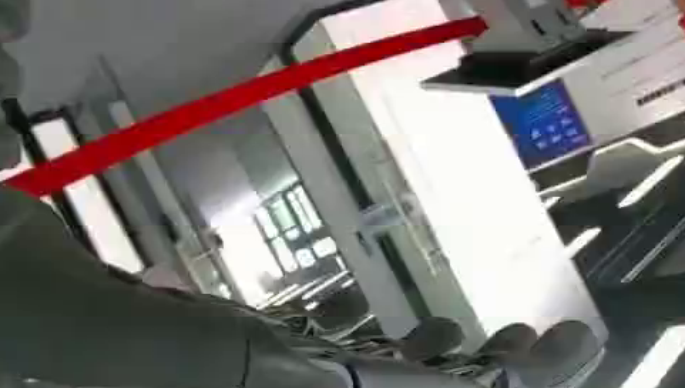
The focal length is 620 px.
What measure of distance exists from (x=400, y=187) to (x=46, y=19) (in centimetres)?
180.4

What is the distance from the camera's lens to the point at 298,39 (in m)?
3.634

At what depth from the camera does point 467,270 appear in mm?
3324

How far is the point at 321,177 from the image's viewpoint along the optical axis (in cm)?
399.5

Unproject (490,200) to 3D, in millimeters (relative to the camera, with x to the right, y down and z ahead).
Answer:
(866, 38, 3513)

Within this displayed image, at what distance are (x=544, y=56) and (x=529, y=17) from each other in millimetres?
100

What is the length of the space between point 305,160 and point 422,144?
939 mm

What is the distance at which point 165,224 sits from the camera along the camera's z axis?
121.55 inches

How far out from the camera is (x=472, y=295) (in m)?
3.299

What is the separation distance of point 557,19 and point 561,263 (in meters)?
2.506

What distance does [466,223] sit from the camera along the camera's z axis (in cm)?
339.9

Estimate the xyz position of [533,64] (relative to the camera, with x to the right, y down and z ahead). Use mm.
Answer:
(438, -296, 1363)

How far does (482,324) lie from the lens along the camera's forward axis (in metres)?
3.293

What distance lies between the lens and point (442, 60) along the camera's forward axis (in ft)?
11.789

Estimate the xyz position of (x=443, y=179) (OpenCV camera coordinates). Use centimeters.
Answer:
(56.9, -8.3, 339.3)

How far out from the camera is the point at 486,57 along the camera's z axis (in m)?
1.495
